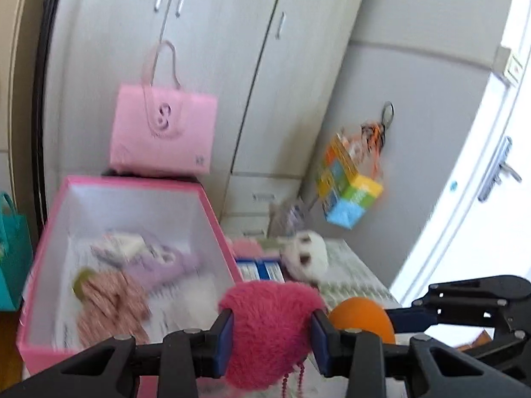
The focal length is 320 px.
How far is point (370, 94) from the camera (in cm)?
101.7
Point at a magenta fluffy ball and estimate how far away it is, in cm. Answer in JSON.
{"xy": [271, 328], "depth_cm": 13.6}
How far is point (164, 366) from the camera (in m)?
0.080
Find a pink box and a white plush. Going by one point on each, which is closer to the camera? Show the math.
Pink box: pixel (90, 206), depth ≈ 40.3 cm
White plush: pixel (305, 253), depth ≈ 48.9 cm
Depths: 40.3 < 48.9
Closer: pink box
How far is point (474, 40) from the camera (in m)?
0.596
